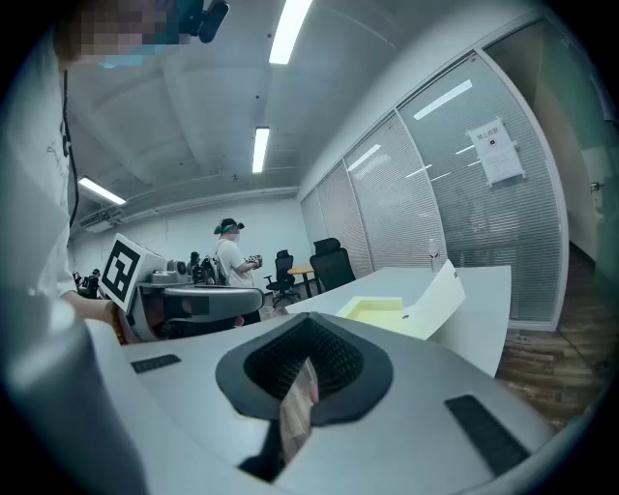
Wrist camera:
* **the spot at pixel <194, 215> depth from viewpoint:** 3.200 metres
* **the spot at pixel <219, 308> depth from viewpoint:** 0.123 metres
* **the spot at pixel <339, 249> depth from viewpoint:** 1.701 metres
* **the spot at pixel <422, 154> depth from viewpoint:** 1.092 metres
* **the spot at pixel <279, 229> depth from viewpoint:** 3.935 metres
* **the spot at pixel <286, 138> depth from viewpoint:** 2.780 metres
